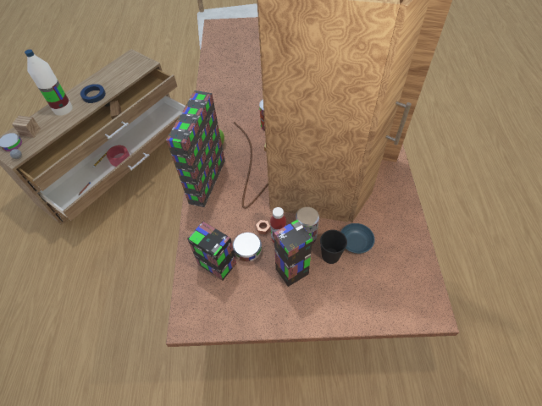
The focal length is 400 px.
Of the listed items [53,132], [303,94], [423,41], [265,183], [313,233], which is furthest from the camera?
[53,132]

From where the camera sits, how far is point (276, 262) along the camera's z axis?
1115 mm

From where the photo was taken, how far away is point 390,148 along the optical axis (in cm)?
133.0

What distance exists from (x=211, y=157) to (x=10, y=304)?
4.260 feet

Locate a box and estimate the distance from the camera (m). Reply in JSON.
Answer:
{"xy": [197, 148], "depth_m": 1.138}

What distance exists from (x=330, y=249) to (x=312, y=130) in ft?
1.304

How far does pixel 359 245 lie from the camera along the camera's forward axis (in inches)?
46.98

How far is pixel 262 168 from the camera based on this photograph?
138.1cm

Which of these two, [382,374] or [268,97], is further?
[382,374]

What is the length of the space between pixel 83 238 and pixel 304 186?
1.373 meters

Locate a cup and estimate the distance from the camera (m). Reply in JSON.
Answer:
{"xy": [332, 244], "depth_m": 1.178}

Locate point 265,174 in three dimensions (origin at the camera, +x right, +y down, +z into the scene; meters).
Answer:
(-0.019, -0.097, 1.366)

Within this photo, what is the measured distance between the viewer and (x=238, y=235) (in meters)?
1.193

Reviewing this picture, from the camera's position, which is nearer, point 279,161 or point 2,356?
point 279,161

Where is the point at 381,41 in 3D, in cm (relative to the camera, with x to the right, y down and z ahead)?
(20.4, -30.0, 73.5)

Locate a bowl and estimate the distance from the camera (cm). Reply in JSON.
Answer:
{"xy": [358, 238], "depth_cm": 120.8}

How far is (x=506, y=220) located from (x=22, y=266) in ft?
7.842

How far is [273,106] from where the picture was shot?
92.3 centimetres

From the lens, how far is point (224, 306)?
1.103 meters

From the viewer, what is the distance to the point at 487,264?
73.18 inches
